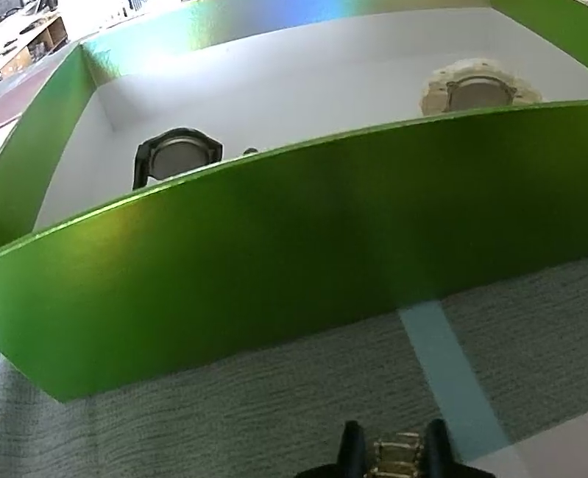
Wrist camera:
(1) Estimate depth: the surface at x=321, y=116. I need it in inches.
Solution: The surface at x=321, y=116 is at a depth of 9.8 inches.
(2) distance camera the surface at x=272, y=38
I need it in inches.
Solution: The distance from the camera to the surface at x=272, y=38 is 10.8 inches.
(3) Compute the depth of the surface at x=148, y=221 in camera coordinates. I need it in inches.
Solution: Along the camera's viewing axis, the surface at x=148, y=221 is 4.2 inches out.
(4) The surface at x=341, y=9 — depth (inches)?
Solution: Measured from the camera, the surface at x=341, y=9 is 10.5 inches away.
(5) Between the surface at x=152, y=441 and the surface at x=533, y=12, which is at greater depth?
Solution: For the surface at x=152, y=441 versus the surface at x=533, y=12, the deeper object is the surface at x=533, y=12.
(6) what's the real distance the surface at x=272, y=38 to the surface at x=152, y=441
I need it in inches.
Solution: The distance of the surface at x=272, y=38 from the surface at x=152, y=441 is about 9.4 inches.
